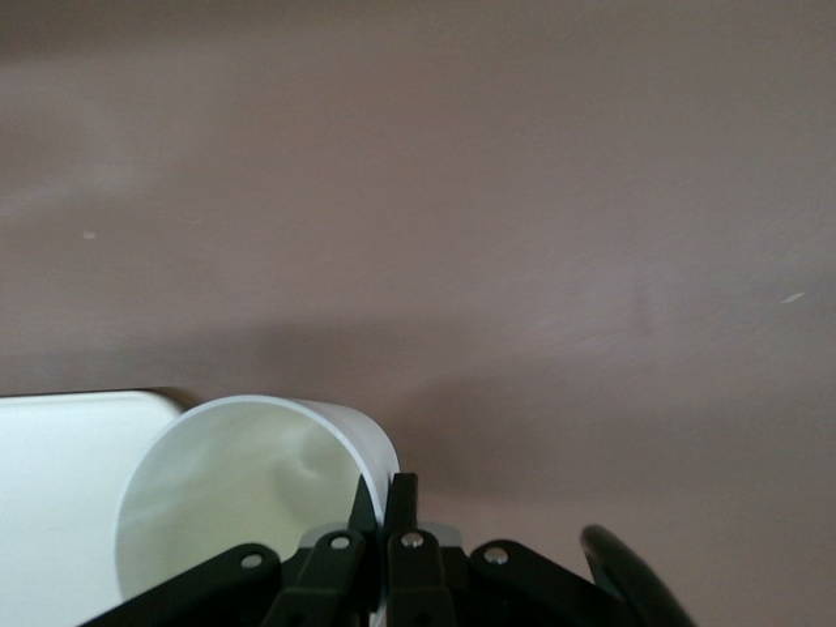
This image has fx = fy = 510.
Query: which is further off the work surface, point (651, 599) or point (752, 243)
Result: Point (651, 599).
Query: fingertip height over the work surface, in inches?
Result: 4.2 inches.
